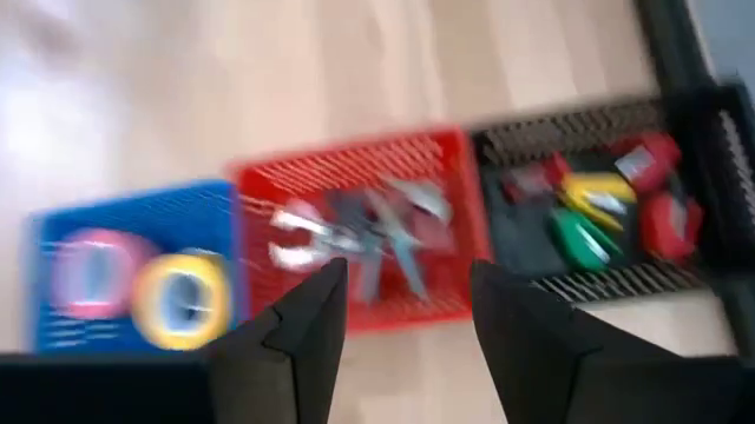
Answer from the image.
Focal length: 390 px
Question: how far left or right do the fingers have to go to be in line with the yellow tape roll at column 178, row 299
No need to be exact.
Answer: left: 14 cm

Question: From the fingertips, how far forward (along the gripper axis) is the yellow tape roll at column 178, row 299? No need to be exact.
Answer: 12 cm

